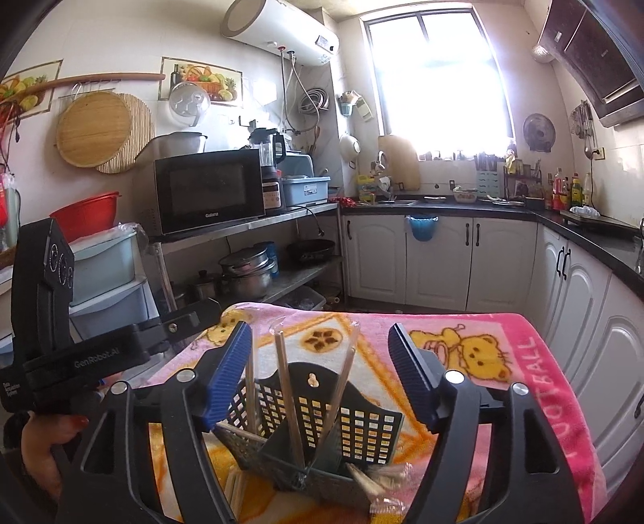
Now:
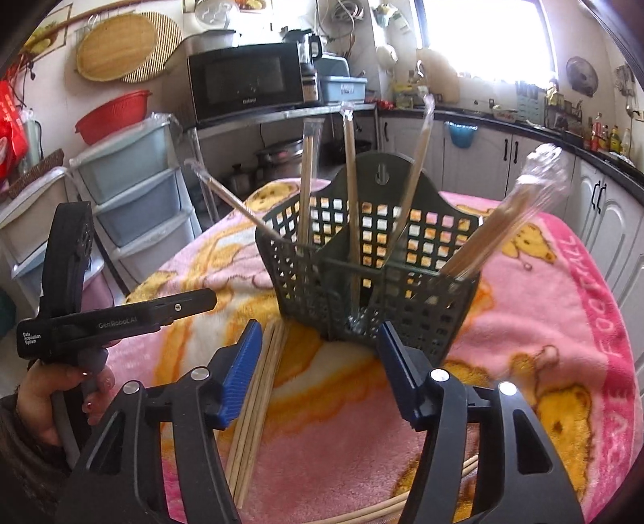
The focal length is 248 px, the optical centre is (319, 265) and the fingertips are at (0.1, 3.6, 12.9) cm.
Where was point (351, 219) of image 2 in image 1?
[289, 413]
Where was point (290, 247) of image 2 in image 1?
[240, 439]
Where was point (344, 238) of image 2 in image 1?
[285, 431]
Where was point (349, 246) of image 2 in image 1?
[289, 436]
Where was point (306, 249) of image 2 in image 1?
[254, 441]
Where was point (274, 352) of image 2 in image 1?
[236, 499]
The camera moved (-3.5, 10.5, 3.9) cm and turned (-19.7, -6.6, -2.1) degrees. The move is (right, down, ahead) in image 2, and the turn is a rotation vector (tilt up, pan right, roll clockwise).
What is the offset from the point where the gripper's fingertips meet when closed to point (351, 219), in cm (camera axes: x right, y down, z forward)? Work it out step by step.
Same point in image 1: (289, 413)
Lens distortion: too large to triangulate
Estimated depth: about 20.9 cm
Right of the camera: about 2.8 cm
Down from the camera: about -4.0 cm
From the fingertips = (right, down, depth) - fingertips = (2.8, -4.0, 20.9) - (0.1, 3.6, 12.9) = (2.7, -7.6, 8.0) cm
Would the fingertips close on that exact spot? no
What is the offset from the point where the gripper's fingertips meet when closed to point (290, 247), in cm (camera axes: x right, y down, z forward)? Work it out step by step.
Same point in image 1: (240, 439)
Lens distortion: too large to triangulate
Estimated depth: about 19.6 cm
Right of the camera = (x - centre x) * depth / focal length = (290 - 319) * 19.6 / 248 = -2.3 cm
Down from the camera = (y - centre y) * depth / focal length = (247 - 265) * 19.6 / 248 = -1.4 cm
From the fingertips = (right, down, depth) - fingertips = (-2.3, -1.4, 19.6) - (0.1, 3.6, 12.9) = (-2.4, -5.0, 6.7) cm
Would the fingertips close on that exact spot? no
